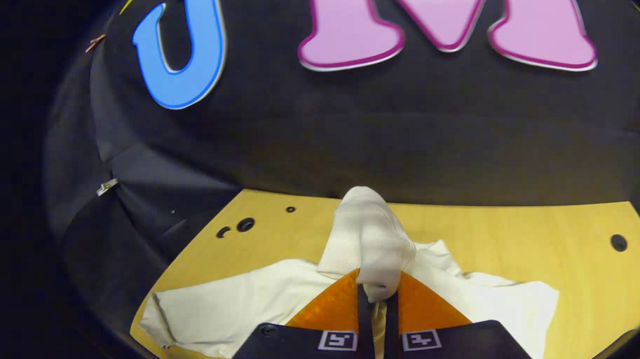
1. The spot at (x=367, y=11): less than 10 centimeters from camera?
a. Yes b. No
b
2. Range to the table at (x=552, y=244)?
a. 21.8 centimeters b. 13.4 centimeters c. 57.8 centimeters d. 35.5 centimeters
a
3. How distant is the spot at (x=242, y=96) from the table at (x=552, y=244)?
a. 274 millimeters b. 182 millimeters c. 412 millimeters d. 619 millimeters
d
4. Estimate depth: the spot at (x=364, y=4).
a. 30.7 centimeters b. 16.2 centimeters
b
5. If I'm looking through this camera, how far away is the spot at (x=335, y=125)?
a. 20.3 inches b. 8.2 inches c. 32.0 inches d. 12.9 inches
d
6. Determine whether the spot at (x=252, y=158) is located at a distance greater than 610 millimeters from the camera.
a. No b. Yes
a
